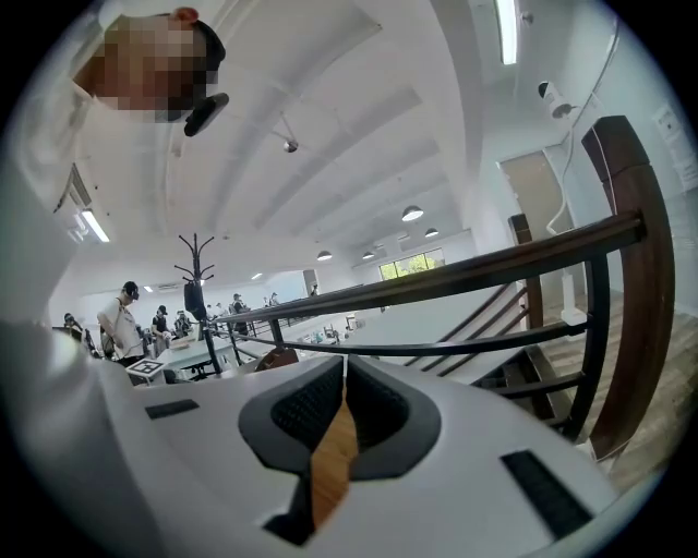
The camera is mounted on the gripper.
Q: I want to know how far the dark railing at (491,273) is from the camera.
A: 32 cm
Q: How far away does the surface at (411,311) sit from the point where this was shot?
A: 203 cm
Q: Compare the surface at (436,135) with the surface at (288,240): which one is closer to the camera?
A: The surface at (436,135)
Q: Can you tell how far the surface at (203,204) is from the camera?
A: 300 cm
